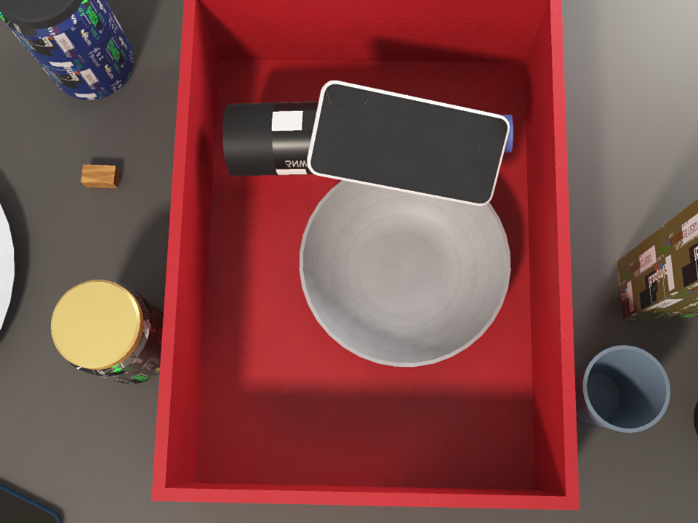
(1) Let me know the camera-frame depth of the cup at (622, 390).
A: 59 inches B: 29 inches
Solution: B
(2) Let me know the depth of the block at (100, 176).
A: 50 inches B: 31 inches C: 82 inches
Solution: B
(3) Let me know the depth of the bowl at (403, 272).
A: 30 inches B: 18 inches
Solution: A
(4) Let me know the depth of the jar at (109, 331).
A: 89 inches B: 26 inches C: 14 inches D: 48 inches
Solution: B
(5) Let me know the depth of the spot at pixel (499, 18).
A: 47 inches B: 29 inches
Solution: B
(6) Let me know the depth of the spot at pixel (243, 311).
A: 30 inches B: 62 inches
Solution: A
